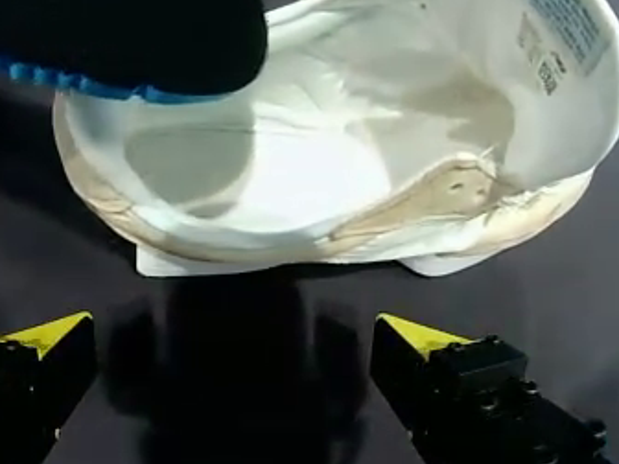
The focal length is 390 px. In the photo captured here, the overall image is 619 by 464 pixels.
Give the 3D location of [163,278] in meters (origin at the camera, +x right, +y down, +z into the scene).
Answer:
(-0.075, 0.026, 0.190)

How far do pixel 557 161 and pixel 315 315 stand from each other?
140 mm

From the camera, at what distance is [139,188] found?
0.315ft

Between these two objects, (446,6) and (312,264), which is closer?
(446,6)

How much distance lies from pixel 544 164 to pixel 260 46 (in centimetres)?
9.6

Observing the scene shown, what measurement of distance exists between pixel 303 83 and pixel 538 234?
0.623 ft

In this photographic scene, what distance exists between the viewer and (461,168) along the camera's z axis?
0.328 feet

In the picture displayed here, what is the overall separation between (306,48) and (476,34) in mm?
65

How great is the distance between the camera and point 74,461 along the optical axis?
169 millimetres

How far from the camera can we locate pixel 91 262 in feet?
0.601

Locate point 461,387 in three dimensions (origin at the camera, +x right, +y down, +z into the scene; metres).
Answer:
(0.033, 0.033, 0.074)

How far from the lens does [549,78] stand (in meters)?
0.098

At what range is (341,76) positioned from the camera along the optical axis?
0.157m

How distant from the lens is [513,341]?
0.223 metres

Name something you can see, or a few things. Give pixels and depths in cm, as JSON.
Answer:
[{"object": "shoe", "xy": [358, 142], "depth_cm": 18.9}]

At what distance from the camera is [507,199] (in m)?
0.122

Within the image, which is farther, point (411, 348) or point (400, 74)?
point (400, 74)

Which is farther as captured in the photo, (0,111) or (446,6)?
(0,111)
